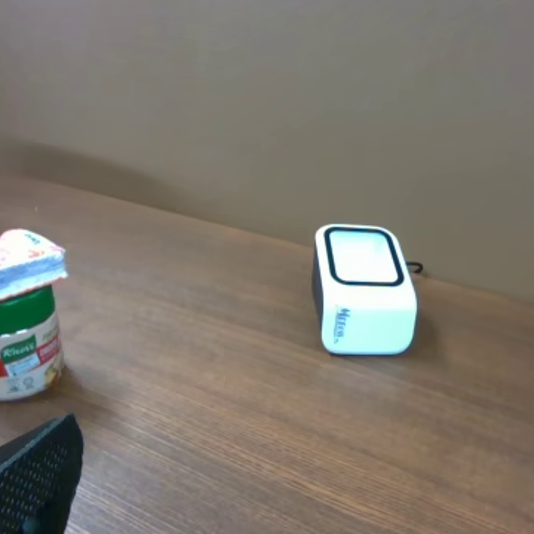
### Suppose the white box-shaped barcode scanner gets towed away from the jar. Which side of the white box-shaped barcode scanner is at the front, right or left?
Right.

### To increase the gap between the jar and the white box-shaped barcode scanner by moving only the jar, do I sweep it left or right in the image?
Left.

